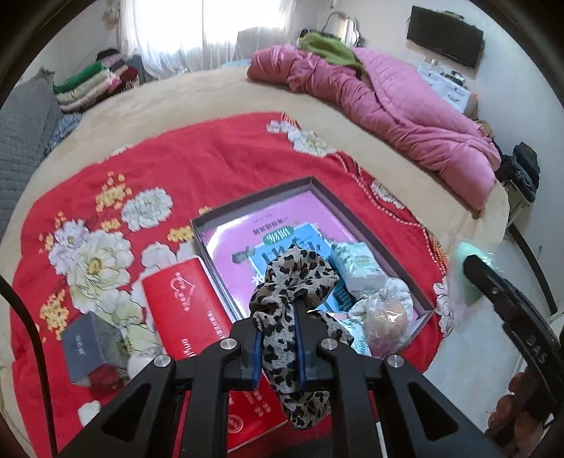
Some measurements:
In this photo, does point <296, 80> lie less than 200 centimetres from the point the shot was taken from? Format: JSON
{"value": true}
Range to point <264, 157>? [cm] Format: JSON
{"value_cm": 42.1}
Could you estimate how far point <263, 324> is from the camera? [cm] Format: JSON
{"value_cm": 8.7}
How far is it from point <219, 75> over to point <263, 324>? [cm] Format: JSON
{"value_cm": 145.9}
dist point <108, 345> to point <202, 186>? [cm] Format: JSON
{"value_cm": 31.5}
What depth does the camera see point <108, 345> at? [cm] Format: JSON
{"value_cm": 17.6}
